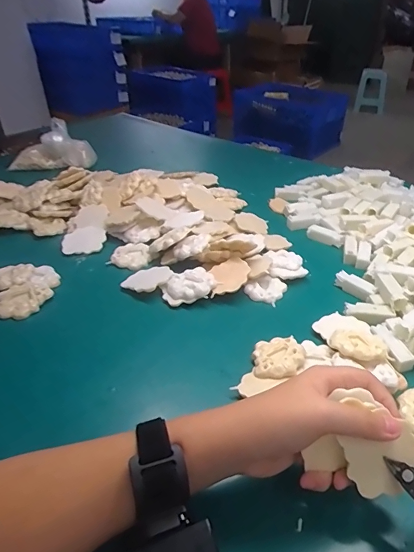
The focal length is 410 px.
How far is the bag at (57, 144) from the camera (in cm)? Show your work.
Edge pixels: (13, 161), (96, 161)
Physical size: about 19.3 cm
Size in pixels = 96 - 13 = 83 px
Depth = focal length * physical size / size in pixels = 410 * 19.3 / 83 = 95.3 cm
